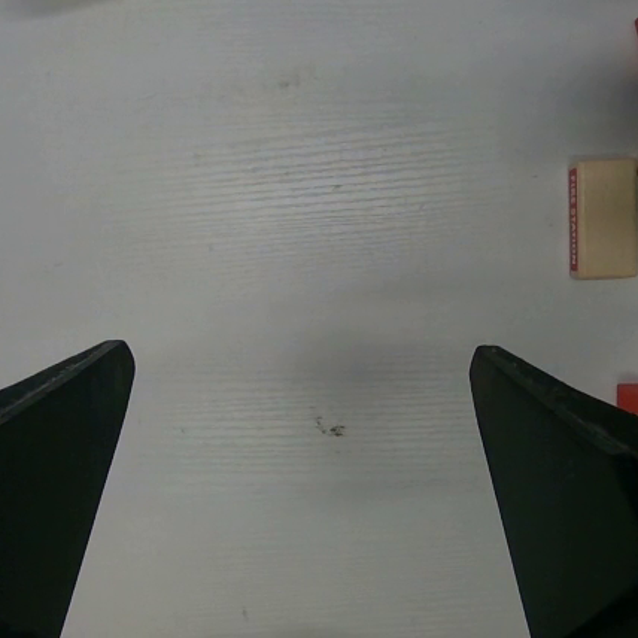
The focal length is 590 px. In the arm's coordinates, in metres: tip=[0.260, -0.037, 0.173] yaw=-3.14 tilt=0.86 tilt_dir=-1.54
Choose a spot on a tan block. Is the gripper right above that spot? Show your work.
Tan block: at (604, 184)
Spot straight below the gripper: (321, 314)
Error right in the picture ≈ 0.141 m
Error up in the picture ≈ 0.067 m
Picture right, in the arm's axes = (cos(yaw), sin(yaw)) = (cos(-3.14), sin(-3.14)) = (-1.000, -0.002)
Picture up, in the arm's axes = (-sin(yaw), cos(yaw)) = (0.002, -1.000)
Move = error right · picture right + error up · picture up = 0.141 · (-1.000, -0.002) + 0.067 · (0.002, -1.000) = (-0.141, -0.067) m
Target = tip + move = (0.260, -0.037) + (-0.141, -0.067) = (0.119, -0.104) m
Length of the move = √((-0.141)² + (-0.067)²) = 0.156 m
Lined up (within 0.02 m)? 0.156 ≥ 0.02, so no
